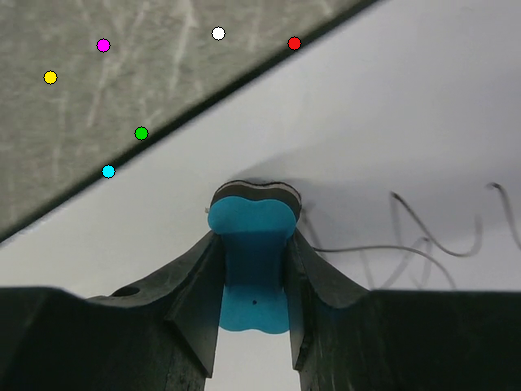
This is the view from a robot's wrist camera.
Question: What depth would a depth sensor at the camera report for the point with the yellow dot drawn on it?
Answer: About 371 millimetres

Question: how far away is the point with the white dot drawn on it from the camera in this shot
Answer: About 283 millimetres

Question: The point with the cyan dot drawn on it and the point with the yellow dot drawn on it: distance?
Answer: About 129 millimetres

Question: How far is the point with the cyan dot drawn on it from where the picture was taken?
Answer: About 374 millimetres

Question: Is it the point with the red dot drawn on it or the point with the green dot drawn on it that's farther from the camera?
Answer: The point with the green dot drawn on it

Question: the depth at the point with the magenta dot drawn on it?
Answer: About 332 millimetres

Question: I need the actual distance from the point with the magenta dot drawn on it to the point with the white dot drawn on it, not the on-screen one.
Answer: About 138 millimetres

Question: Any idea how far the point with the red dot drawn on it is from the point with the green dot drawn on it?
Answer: About 187 millimetres

